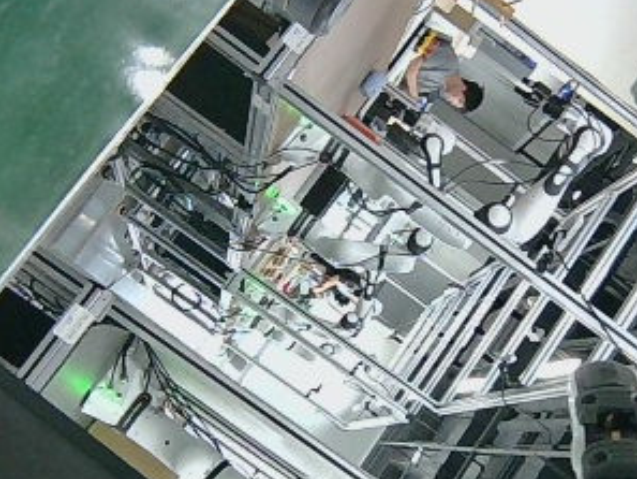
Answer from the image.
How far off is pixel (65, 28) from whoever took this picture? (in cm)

22.5

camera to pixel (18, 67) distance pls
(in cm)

21.8

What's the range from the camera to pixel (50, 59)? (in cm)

22.9

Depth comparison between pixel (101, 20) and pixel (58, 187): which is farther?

pixel (58, 187)

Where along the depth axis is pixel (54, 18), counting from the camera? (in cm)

21.6

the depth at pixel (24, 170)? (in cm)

25.7

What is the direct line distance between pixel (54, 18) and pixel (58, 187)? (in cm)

8.0

